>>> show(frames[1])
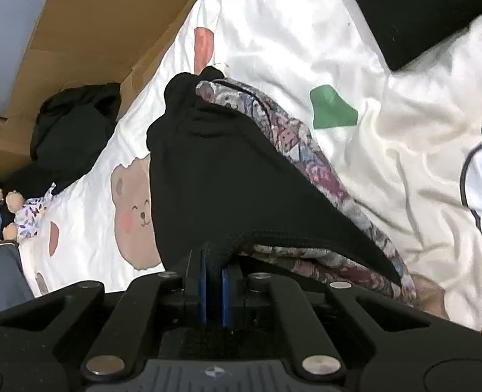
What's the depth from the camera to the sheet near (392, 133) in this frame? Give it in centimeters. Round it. 26
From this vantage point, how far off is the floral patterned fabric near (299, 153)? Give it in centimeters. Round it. 29
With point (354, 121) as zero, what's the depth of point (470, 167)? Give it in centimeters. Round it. -7
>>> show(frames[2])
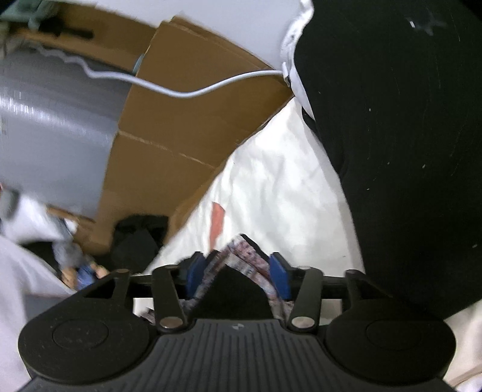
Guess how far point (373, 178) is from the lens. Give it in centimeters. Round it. 12
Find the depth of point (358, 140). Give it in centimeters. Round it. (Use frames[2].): 13
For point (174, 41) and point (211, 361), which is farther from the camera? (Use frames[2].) point (174, 41)
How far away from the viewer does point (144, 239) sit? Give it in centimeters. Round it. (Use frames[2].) 61
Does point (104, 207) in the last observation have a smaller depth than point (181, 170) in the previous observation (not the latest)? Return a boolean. false
